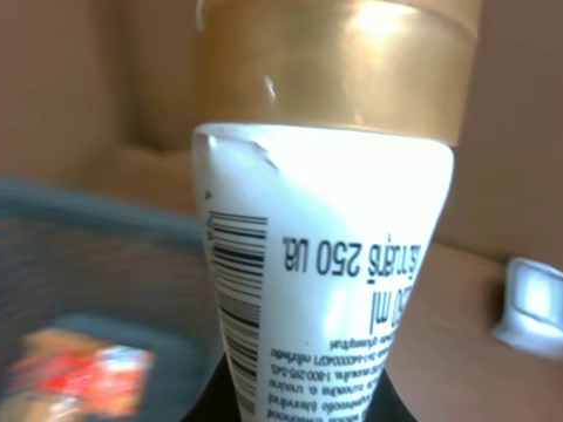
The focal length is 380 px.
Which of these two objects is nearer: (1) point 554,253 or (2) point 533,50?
(2) point 533,50

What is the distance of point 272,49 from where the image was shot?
0.186 feet

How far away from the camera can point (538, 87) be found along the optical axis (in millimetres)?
451

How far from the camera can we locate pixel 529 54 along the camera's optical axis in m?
0.427

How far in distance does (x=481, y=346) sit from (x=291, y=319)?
27.10 inches

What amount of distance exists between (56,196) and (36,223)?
0.049 m

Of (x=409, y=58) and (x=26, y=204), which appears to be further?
(x=26, y=204)

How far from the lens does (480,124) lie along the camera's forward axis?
512 millimetres

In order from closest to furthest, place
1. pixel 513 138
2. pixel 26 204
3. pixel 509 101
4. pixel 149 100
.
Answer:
pixel 26 204
pixel 509 101
pixel 513 138
pixel 149 100

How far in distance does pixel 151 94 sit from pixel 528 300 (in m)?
0.730

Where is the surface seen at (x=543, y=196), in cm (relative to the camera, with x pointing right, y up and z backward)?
(40.0, 2.2, -56.6)

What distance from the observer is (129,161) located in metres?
0.734

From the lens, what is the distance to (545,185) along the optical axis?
1.806 feet

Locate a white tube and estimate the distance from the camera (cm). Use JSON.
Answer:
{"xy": [318, 236], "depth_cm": 5.3}

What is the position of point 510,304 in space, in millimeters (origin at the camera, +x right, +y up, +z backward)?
(375, -152, -609)

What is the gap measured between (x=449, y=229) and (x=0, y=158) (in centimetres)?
70.9

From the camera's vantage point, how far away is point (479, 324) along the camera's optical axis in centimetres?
64.3

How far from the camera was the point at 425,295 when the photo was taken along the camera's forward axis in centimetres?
65.9

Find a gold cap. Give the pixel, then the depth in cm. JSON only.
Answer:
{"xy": [337, 59], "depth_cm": 5.5}
